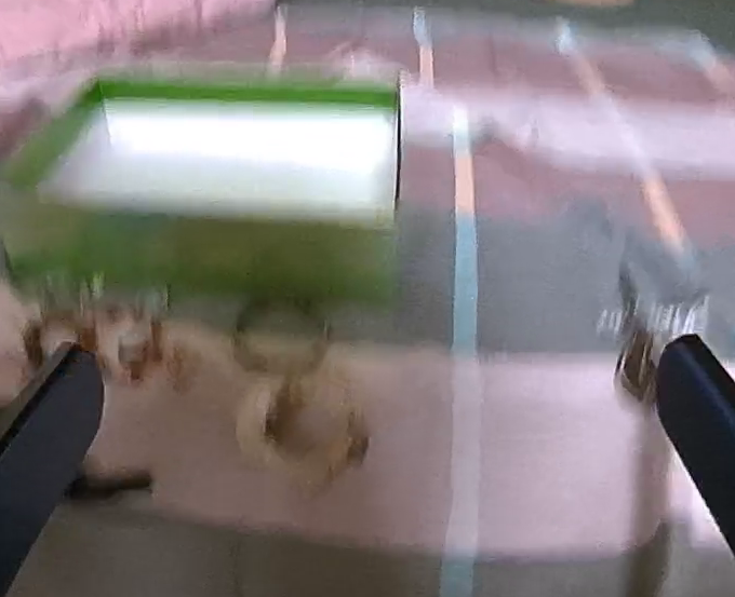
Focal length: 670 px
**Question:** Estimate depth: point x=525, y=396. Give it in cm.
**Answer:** 37.2 centimeters

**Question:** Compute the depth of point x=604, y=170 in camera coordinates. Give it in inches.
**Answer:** 22.2 inches

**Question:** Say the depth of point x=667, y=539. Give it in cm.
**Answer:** 29.1 centimeters

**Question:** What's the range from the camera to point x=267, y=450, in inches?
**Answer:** 13.5 inches

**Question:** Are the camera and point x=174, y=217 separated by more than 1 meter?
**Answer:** no

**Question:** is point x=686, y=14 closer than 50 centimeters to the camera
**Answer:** no

